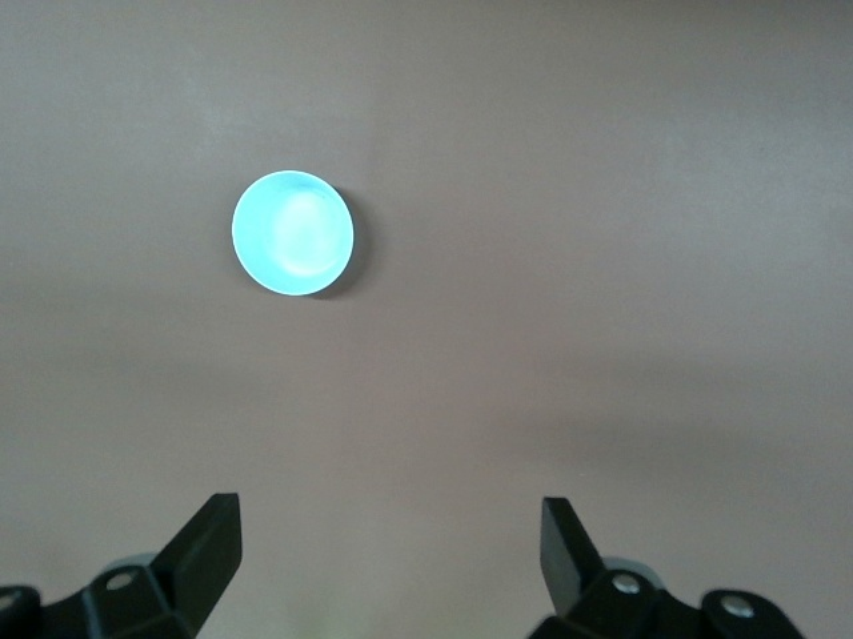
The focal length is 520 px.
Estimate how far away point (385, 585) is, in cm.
61.3
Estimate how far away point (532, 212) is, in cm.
52.3
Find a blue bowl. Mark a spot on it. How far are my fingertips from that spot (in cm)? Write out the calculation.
Where the fingertips would meet: at (395, 509), depth ≈ 16.4 cm
Blue bowl: at (295, 230), depth ≈ 53.4 cm
Ahead = object depth - fingertip depth = 53.4 - 16.4 = 37.0 cm
Right of the fingertips ≈ -12.9 cm
Down from the fingertips ≈ -15.4 cm
Distance = √(ahead² + right² + down²) = √(37.0² + (-12.9)² + (-15.4)²) = 42.1 cm
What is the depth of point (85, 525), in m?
0.62
